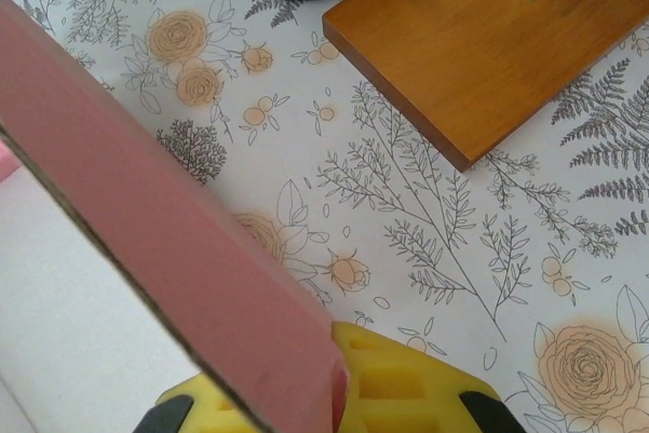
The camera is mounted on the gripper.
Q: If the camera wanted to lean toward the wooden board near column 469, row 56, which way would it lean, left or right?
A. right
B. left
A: A
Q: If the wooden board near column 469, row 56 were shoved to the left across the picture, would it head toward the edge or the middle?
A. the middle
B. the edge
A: A
